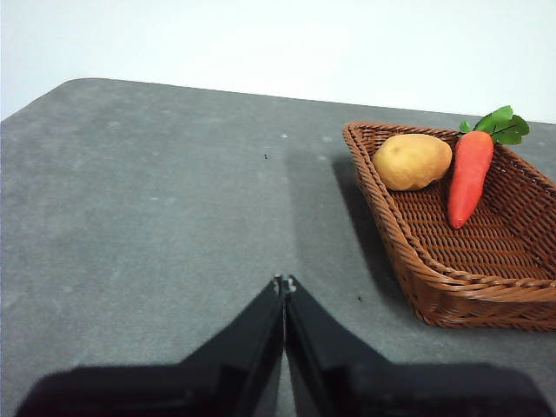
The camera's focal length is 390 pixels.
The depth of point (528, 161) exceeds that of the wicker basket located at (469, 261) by 26.7 centimetres.
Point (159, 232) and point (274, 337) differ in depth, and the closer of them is point (274, 337).
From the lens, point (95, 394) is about 5.2 centimetres away.
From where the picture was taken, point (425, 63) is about 71.7 centimetres away.
